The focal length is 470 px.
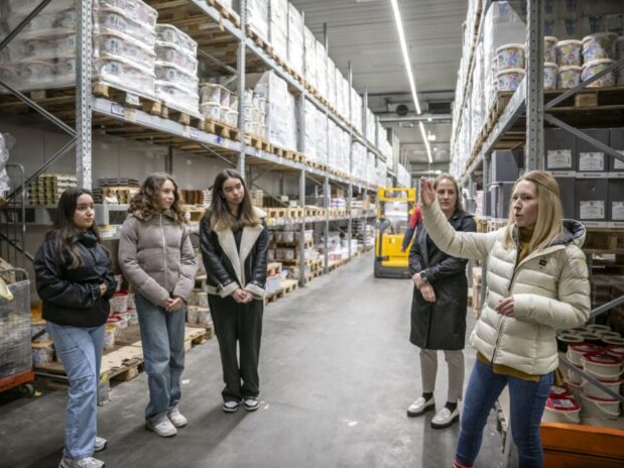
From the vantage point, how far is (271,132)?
25.3 ft

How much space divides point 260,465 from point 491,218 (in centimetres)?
300

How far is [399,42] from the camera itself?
14.3 m

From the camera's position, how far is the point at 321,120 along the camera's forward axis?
34.4 ft

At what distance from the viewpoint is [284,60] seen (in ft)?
26.4

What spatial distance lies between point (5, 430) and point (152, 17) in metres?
3.80

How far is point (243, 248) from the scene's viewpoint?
377cm

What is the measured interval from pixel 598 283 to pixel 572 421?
2.61m

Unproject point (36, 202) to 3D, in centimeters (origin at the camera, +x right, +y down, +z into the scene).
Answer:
(-264, -30, 446)

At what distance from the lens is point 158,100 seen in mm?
4681

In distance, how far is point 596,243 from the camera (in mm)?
3197

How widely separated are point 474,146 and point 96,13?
204 inches

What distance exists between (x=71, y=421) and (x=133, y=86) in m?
2.93

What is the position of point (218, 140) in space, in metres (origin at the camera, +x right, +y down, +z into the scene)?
(-1.19, -1.19, 5.97)

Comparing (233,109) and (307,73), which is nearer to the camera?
(233,109)

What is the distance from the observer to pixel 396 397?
163 inches

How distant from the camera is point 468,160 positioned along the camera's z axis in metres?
8.85

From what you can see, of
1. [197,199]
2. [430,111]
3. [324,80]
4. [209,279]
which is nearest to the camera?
[209,279]

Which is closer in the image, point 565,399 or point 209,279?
point 565,399

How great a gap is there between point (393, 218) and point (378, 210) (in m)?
0.51

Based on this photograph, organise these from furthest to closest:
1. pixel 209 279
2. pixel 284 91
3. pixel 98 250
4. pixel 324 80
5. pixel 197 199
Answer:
1. pixel 324 80
2. pixel 284 91
3. pixel 197 199
4. pixel 209 279
5. pixel 98 250

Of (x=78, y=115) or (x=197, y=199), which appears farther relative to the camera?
(x=197, y=199)

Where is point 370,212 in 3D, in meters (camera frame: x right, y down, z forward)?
(2.25, -0.84, 18.27)
